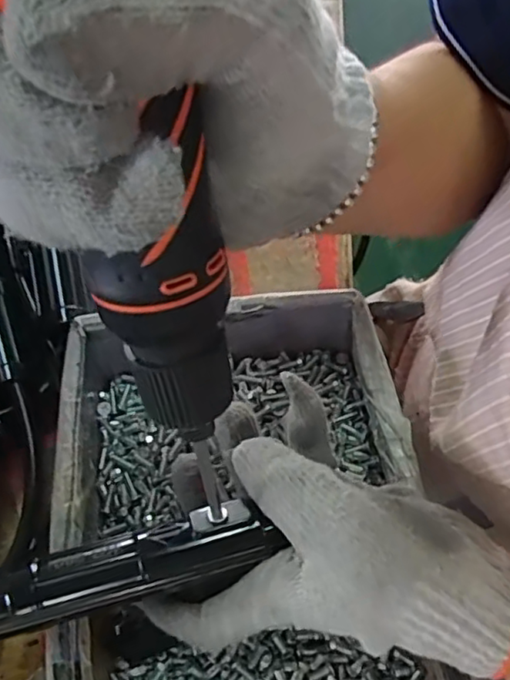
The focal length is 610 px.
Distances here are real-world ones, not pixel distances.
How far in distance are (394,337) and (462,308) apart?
0.640 ft

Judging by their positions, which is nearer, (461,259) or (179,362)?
(179,362)

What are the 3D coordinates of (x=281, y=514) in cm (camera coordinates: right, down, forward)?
(1.1, 7.0, 23.9)

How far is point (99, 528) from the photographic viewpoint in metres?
0.325

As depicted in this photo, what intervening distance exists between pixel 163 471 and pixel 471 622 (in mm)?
183

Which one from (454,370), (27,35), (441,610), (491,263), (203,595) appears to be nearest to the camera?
(27,35)

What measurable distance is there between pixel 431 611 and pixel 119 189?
18.0 centimetres

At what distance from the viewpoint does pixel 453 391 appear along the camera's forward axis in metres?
0.308

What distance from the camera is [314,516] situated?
23.0cm

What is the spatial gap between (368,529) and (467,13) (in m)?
0.235

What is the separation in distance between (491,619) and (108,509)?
0.205 metres

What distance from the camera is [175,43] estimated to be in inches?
4.76

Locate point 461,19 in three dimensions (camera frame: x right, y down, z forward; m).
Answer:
(0.093, -0.142, 0.305)

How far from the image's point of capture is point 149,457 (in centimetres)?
34.5

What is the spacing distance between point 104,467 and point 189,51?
26.4 centimetres

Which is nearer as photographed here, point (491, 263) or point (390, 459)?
point (491, 263)

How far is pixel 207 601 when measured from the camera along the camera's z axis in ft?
0.808

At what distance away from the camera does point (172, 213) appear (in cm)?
13.4

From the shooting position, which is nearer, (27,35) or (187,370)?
(27,35)

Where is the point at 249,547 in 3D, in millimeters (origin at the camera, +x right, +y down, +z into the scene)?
(-2, 87, 246)

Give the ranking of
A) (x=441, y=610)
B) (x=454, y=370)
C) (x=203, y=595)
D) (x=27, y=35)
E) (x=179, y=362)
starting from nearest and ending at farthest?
1. (x=27, y=35)
2. (x=179, y=362)
3. (x=441, y=610)
4. (x=203, y=595)
5. (x=454, y=370)

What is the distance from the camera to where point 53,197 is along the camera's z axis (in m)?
0.138

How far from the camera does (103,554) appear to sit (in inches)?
9.48
